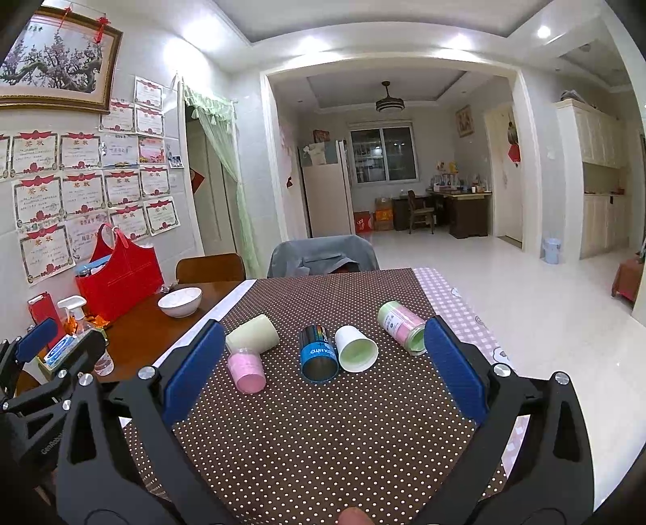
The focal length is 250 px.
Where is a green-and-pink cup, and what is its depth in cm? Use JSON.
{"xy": [401, 327], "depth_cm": 44.8}
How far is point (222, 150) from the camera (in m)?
2.02
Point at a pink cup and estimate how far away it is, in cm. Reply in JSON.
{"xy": [246, 370], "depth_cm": 37.9}
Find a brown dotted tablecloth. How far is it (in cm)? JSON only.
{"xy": [323, 424], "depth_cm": 30.7}
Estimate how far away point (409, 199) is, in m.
4.39
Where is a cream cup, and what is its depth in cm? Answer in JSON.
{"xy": [253, 334], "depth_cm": 48.0}
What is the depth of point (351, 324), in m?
0.59
